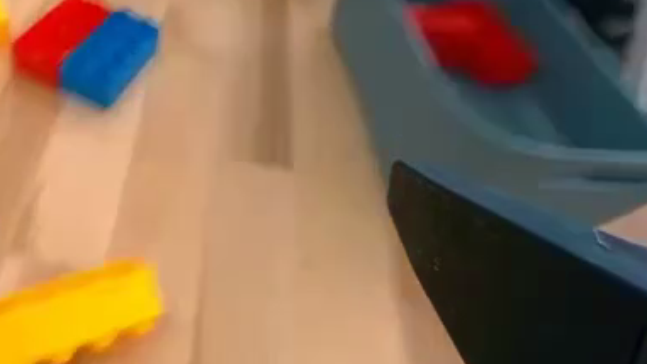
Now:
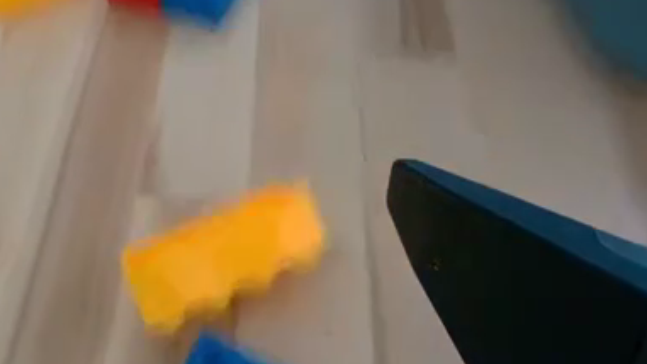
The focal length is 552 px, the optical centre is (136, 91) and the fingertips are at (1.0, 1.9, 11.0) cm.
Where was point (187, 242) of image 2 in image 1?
[44, 302]
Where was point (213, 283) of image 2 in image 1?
[61, 339]
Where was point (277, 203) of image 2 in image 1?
[127, 275]
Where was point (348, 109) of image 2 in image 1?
[200, 202]
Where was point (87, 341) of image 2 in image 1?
out of view
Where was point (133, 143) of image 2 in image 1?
[10, 206]
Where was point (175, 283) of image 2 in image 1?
[27, 336]
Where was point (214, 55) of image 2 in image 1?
[98, 137]
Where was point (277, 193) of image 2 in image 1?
[129, 267]
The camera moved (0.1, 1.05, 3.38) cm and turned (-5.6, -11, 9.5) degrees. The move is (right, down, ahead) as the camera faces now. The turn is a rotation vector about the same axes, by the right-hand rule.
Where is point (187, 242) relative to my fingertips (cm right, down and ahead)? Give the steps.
Same point in image 1: (44, 302)
Lens distortion: small
Corrected for the turn = (44, 302) rotated by (5.6, 11, -9.5) degrees = (182, 244)
Disparity in x = 182 - 187 = -5 px, too small to triangulate
Estimated depth ~ 18.3 cm
Right of the camera = (x - centre x) * depth / focal length = (187 - 136) * 18.3 / 552 = 1.7 cm
Down from the camera = (y - centre y) * depth / focal length = (242 - 91) * 18.3 / 552 = 5.0 cm
Offset = (right, down, depth) - fingertips = (1.7, 5.0, 18.3) - (1.0, 1.9, 11.0) = (0.7, 3.1, 7.3) cm
Is that point where the fingertips would close? no
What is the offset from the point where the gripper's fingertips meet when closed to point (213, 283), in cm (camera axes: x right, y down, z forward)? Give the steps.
Same point in image 1: (61, 339)
Lens distortion: small
Corrected for the turn = (61, 339) rotated by (5.6, 11, -9.5) degrees = (204, 277)
Disparity in x = 204 - 213 = -9 px, too small to triangulate
Estimated depth ~ 17.6 cm
Right of the camera = (x - centre x) * depth / focal length = (213 - 136) * 17.6 / 552 = 2.5 cm
Down from the camera = (y - centre y) * depth / focal length = (283 - 91) * 17.6 / 552 = 6.1 cm
Offset = (right, down, depth) - fingertips = (2.5, 6.1, 17.6) - (1.0, 1.9, 11.0) = (1.5, 4.2, 6.6) cm
Is that point where the fingertips would close? no
